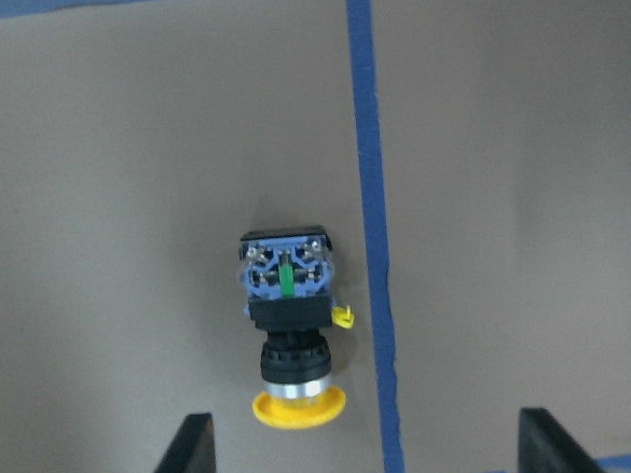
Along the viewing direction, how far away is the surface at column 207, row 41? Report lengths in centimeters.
20.2 cm.
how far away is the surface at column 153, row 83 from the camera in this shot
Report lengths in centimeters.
20.5 cm.
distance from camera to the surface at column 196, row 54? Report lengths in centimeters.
20.3 cm.
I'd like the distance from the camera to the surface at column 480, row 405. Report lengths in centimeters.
23.3 cm.
